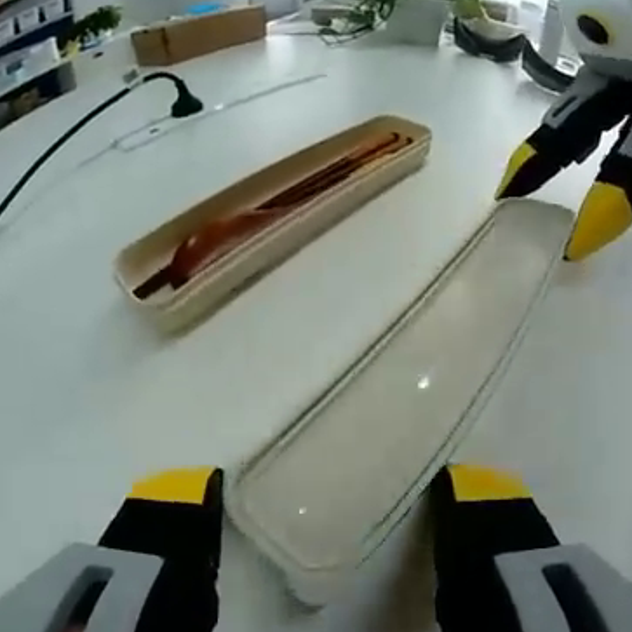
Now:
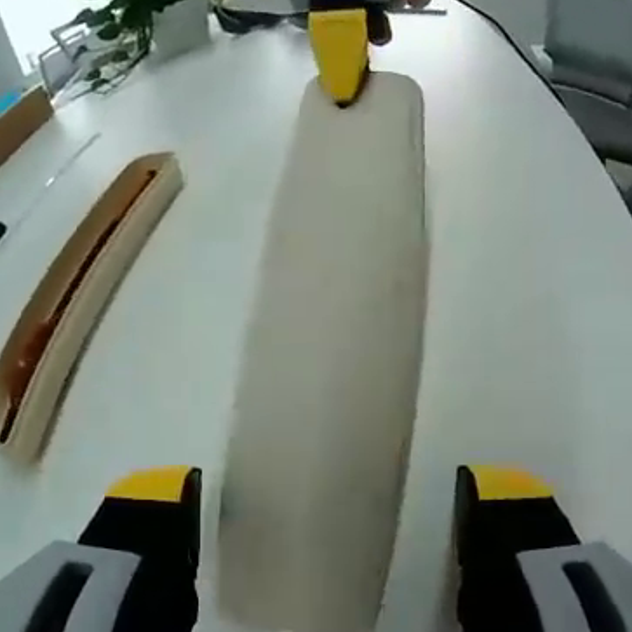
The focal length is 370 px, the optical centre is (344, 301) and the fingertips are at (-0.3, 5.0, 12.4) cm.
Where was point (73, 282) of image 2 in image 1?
[287, 194]
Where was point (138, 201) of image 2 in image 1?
[384, 155]
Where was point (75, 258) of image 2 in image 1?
[294, 173]
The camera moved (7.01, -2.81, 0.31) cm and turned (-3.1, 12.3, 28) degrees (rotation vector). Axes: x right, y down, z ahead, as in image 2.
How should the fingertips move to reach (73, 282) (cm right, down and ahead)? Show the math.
Same point in image 1: (287, 194)
Lens distortion: too large to triangulate
Depth ≈ 19.5 cm
Right of the camera ≈ -17.8 cm
Down from the camera ≈ -1.2 cm
From the fingertips = (right, down, depth) - fingertips = (-17.8, -1.2, 19.5) - (-0.3, 5.0, 12.4) = (-17.5, -6.2, 7.1) cm
Between the fingers? no
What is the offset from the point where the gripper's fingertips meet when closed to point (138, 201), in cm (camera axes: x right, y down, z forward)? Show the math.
Same point in image 1: (384, 155)
Lens distortion: too large to triangulate
Depth ≈ 21.6 cm
Right of the camera ≈ -14.0 cm
Down from the camera ≈ -6.8 cm
From the fingertips = (right, down, depth) - fingertips = (-14.0, -6.8, 21.6) - (-0.3, 5.0, 12.4) = (-13.7, -11.8, 9.2) cm
Between the fingers? no
